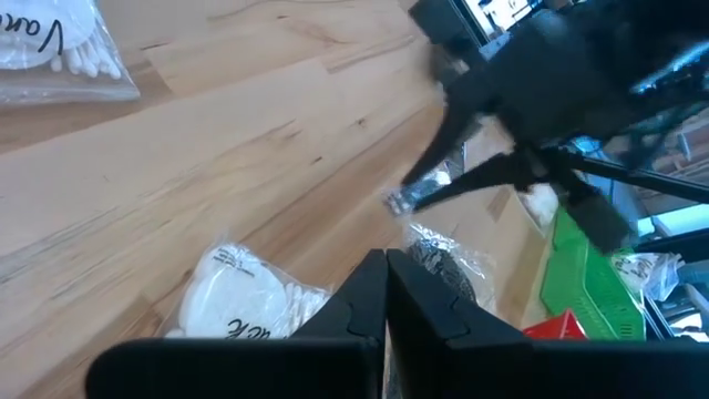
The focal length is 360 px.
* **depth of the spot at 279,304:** 20.5 centimeters
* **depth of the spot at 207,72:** 25.5 centimeters
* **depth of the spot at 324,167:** 29.4 centimeters
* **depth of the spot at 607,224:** 18.5 centimeters
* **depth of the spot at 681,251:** 53.8 centimeters
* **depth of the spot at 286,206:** 25.8 centimeters
